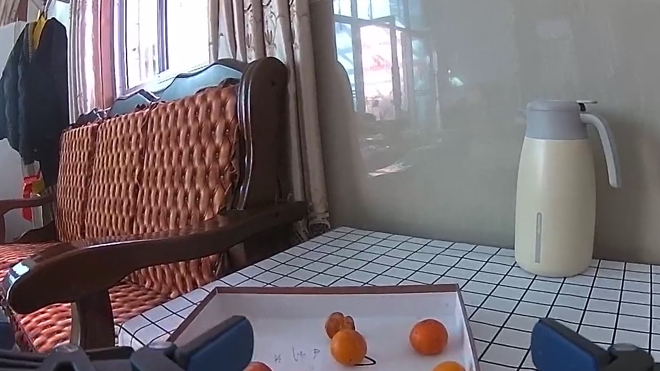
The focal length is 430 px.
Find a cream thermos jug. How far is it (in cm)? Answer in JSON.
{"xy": [556, 182], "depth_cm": 62.1}
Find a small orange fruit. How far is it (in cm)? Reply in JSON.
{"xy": [347, 347], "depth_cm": 45.2}
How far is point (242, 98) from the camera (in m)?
0.890
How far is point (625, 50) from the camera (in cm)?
63.0
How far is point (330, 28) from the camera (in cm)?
94.1
